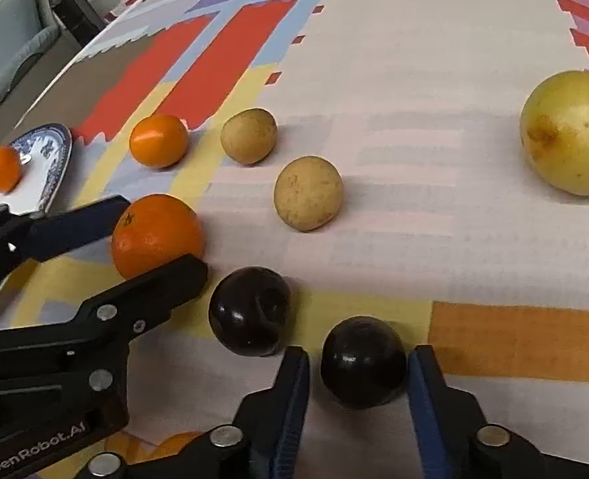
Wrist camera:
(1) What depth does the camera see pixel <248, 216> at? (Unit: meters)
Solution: 0.182 meters
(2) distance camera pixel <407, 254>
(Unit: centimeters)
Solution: 14.6 centimeters
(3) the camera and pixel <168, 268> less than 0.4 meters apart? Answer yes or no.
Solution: Yes
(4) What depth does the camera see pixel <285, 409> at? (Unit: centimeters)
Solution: 8.9 centimeters
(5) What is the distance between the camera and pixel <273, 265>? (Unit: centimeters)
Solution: 16.3 centimeters
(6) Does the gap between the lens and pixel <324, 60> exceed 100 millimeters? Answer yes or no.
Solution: Yes
